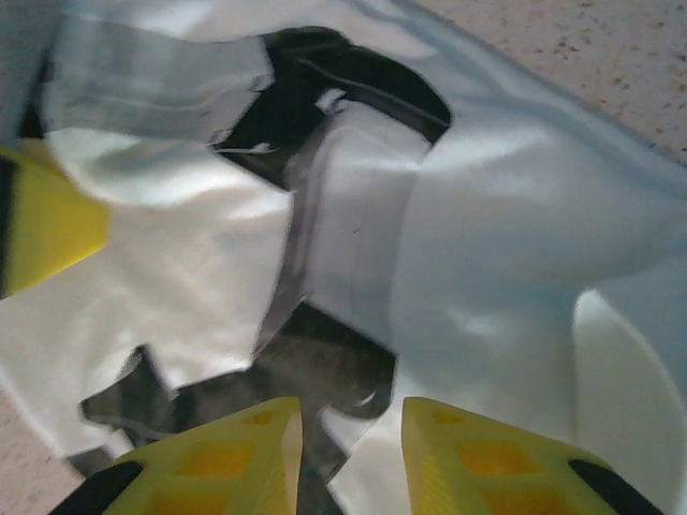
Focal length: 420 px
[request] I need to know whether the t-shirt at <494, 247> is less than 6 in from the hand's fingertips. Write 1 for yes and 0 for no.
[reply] 1
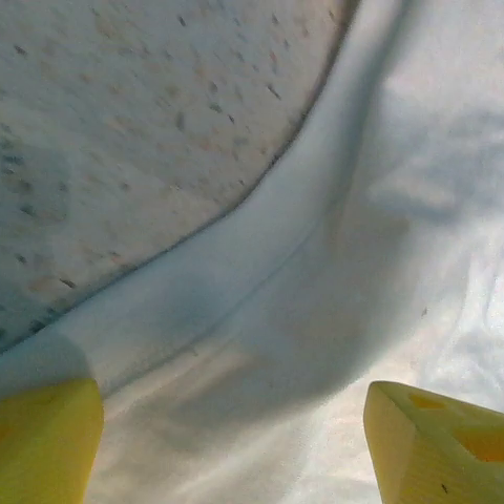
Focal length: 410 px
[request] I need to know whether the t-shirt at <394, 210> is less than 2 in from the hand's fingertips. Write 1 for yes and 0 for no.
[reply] 0
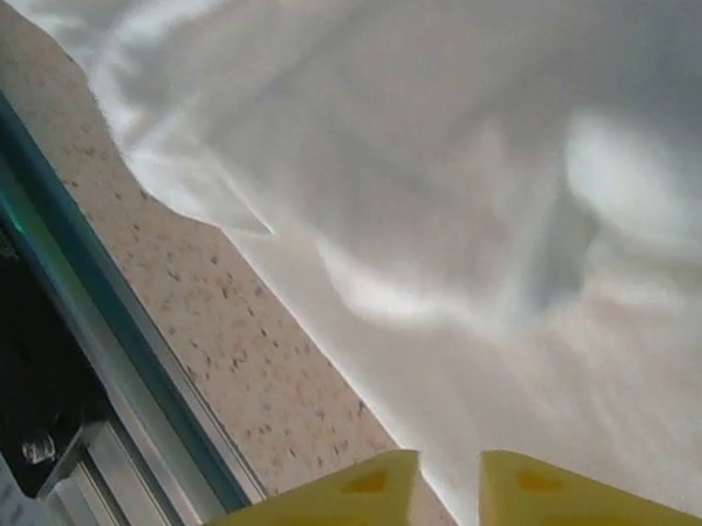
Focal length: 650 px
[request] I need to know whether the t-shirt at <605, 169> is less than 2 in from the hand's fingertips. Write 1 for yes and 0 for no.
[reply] 0
